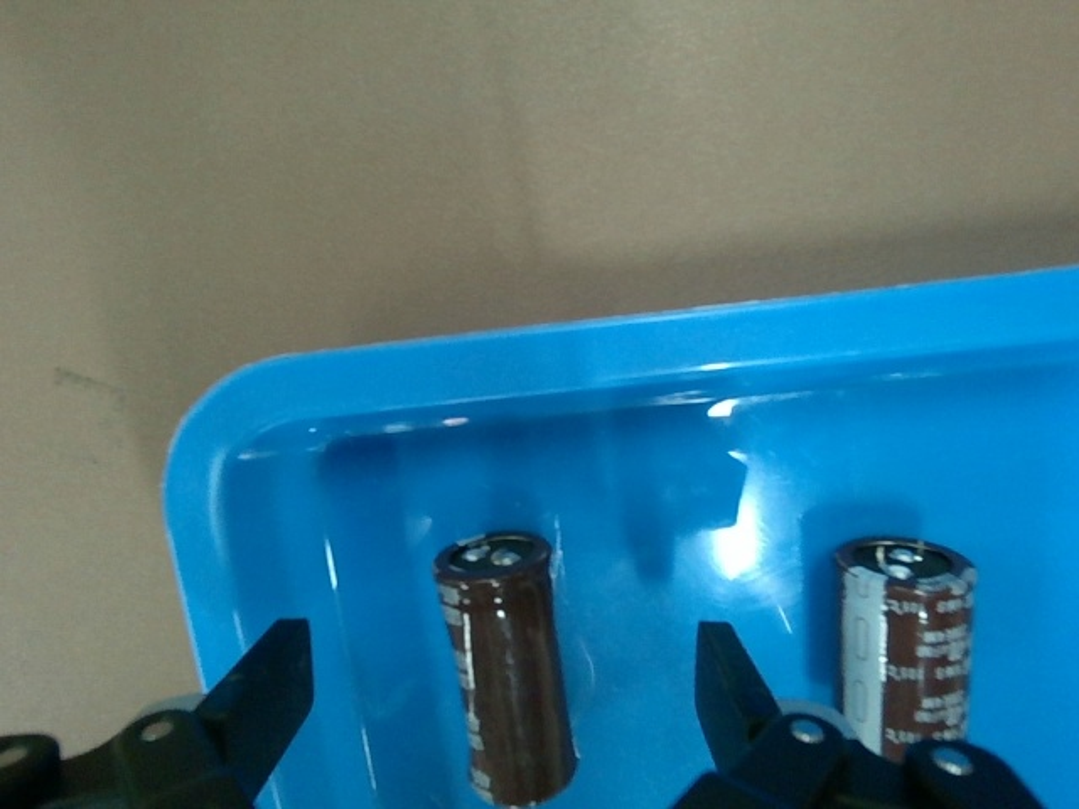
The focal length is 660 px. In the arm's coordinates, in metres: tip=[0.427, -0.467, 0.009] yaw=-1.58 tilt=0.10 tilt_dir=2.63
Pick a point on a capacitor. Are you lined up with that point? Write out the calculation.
Capacitor: pixel (506, 664)
Where the gripper would land: (503, 658)
Error right in the picture: about 0.003 m
Error up in the picture: about 0.006 m
Picture right, in the arm's axes = (cos(yaw), sin(yaw)) = (cos(-1.58), sin(-1.58)) = (-0.009, -1.000)
Picture up, in the arm's axes = (-sin(yaw), cos(yaw)) = (1.000, -0.009)
Move = error right * picture right + error up * picture up = 0.003 * (-0.009, -1.000) + 0.006 * (1.000, -0.009) = (0.006, -0.003) m
Goal = tip + move = (0.427, -0.467) + (0.006, -0.003) = (0.433, -0.470) m
Length of the move = sqrt(0.006^2 + (-0.003)^2) = 0.007 m
Lined up (within 0.02 m)? 0.007 < 0.02, so yes
